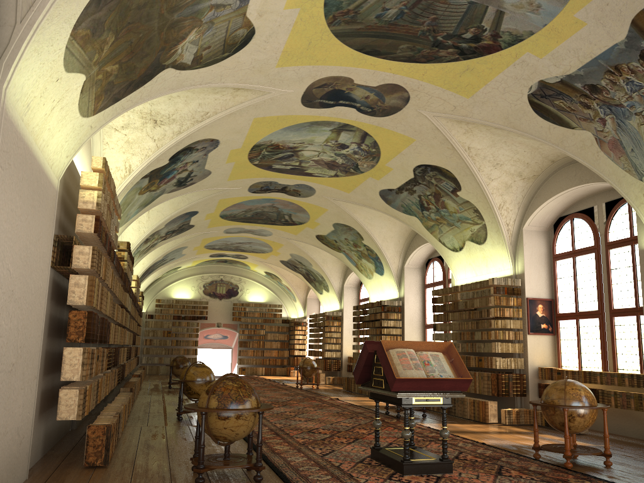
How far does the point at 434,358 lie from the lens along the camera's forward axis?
8.58m

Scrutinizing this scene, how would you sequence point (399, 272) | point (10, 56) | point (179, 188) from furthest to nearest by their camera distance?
point (399, 272), point (179, 188), point (10, 56)

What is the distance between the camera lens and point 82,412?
8.46 meters

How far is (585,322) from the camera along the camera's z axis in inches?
561

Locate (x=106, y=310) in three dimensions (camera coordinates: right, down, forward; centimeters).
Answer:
(-425, 114, 1100)

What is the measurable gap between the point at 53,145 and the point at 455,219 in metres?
12.3

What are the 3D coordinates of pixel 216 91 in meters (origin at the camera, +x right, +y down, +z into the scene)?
(-2.18, -3.33, 11.53)

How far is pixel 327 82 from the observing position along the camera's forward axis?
39.2ft

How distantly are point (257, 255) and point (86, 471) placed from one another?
25778 millimetres

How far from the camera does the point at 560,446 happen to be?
9.68 meters

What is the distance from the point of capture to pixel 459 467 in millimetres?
8760

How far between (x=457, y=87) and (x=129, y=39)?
6983 mm

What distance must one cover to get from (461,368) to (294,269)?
2533 cm

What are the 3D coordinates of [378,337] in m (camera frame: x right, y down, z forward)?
(2.31, 3.44, 22.64)

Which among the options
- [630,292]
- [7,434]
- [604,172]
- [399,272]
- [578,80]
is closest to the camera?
[7,434]

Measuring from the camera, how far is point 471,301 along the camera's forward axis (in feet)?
52.7

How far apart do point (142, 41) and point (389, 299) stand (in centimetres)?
1794

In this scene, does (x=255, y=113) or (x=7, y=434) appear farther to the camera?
(x=255, y=113)

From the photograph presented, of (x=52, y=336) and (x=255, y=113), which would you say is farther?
(x=255, y=113)

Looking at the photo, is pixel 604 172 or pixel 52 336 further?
pixel 604 172

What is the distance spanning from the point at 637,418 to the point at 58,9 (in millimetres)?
13457

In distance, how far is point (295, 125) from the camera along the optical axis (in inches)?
561

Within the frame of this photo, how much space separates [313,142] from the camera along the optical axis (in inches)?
612
